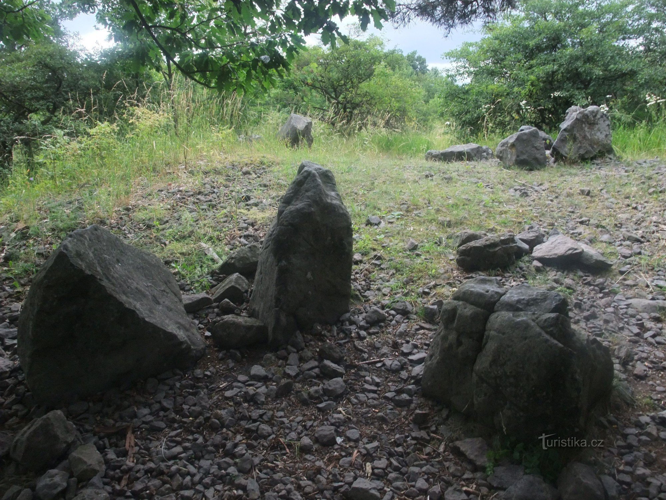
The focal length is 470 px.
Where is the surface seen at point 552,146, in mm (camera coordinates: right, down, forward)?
(3290, -1554, 6980)

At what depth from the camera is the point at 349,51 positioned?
11.2 meters

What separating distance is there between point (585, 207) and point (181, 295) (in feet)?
13.6

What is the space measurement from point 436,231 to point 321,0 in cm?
241

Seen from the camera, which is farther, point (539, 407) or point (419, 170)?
point (419, 170)

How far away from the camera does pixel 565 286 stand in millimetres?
3305

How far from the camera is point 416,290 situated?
11.2 ft

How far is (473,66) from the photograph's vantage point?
10898 millimetres

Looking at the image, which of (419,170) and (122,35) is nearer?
(122,35)

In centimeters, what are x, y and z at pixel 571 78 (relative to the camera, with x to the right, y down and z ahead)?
(468, -337, 915)

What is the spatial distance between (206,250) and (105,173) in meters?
2.53

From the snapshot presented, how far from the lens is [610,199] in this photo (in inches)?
197

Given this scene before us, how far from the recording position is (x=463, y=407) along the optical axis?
217 cm

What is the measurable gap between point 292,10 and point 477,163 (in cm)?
500

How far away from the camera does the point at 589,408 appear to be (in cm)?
198

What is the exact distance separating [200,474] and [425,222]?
3.31m

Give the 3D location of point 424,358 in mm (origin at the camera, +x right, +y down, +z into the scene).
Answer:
(523, 622, 2674)

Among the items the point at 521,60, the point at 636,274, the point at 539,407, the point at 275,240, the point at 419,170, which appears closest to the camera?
the point at 539,407

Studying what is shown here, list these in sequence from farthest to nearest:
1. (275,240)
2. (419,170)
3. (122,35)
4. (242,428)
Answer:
(419,170) → (122,35) → (275,240) → (242,428)

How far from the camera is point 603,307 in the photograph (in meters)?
3.03

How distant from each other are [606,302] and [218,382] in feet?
8.30

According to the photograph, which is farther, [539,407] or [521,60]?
[521,60]

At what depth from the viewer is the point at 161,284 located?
2885 millimetres
